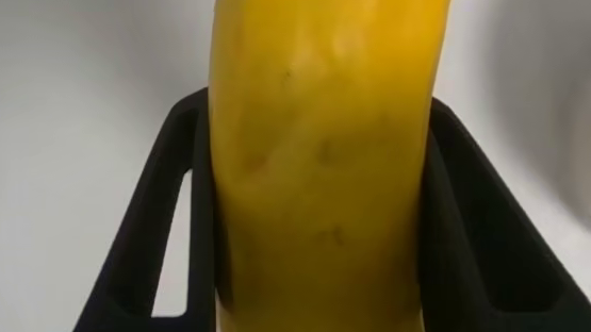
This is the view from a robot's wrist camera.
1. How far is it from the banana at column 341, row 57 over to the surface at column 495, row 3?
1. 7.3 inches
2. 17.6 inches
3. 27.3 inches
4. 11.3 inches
1.
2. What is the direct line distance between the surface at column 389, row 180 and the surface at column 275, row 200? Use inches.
0.6 inches.
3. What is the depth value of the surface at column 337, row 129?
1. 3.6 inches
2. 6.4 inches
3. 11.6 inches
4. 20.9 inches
1.
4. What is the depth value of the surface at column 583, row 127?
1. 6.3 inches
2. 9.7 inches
2.
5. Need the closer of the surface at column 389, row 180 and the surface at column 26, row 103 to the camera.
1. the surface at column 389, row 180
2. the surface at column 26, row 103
1.
